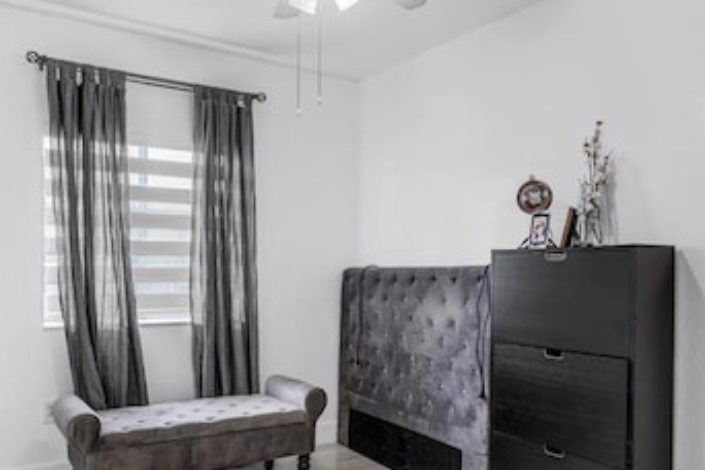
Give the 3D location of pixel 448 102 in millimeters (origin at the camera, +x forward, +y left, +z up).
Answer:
(4057, -623, 855)

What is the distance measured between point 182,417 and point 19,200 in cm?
155

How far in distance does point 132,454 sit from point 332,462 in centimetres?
149

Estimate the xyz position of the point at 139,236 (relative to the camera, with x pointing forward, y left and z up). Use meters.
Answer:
(3.91, 1.33, -0.01)

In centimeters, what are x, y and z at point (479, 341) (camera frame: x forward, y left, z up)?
(340, -70, -59)

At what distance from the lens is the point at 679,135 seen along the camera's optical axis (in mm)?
2748

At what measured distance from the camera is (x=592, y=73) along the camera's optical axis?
313 centimetres

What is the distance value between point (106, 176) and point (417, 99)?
2.08 m

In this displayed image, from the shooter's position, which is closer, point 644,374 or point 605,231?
point 644,374

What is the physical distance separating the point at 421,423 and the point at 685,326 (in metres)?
1.66

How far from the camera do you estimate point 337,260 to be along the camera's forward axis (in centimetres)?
475

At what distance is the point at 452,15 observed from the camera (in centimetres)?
365

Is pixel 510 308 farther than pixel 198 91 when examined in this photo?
No

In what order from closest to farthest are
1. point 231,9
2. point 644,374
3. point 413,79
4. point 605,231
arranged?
1. point 644,374
2. point 605,231
3. point 231,9
4. point 413,79

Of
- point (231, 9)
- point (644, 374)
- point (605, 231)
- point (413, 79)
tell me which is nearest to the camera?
point (644, 374)

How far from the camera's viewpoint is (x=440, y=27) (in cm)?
384

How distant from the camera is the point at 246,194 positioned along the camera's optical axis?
4216 mm

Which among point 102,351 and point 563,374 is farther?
point 102,351

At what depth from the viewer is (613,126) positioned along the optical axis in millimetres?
3018

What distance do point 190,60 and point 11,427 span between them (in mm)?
2479

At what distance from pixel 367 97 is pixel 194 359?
2325 millimetres

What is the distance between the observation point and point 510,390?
3069 mm

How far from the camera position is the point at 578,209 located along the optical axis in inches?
124
